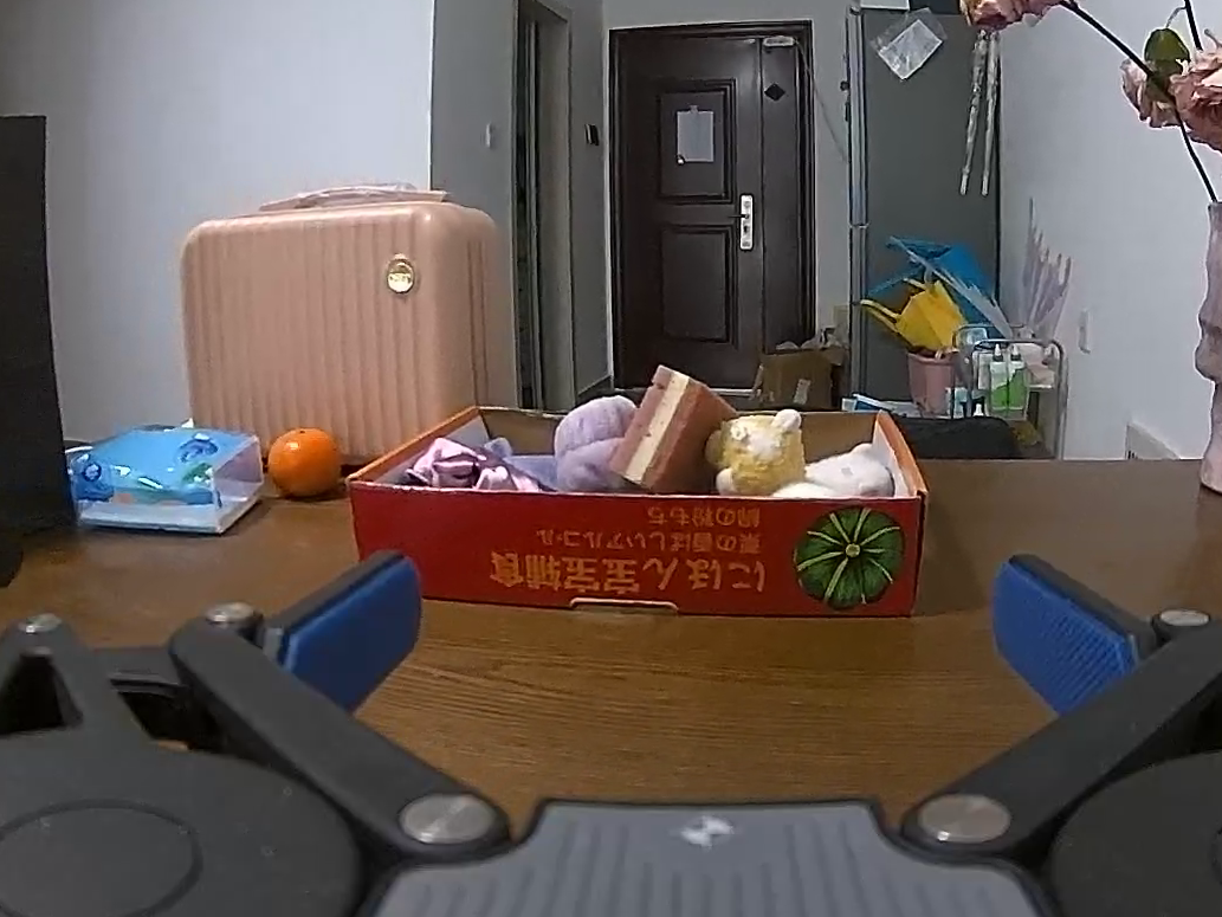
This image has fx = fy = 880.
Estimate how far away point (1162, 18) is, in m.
1.30
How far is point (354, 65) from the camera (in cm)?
286.2
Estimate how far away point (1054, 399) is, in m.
2.11
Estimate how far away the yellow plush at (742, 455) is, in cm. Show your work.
True span ≈ 5.5 cm
Endpoints: (709, 460), (802, 449)
Span in the image = sqrt((802 - 709)^2 + (460 - 449)^2) = 94 px
Depth = focal length * true span / span in the image = 880 * 5.5 / 94 = 51.5 cm
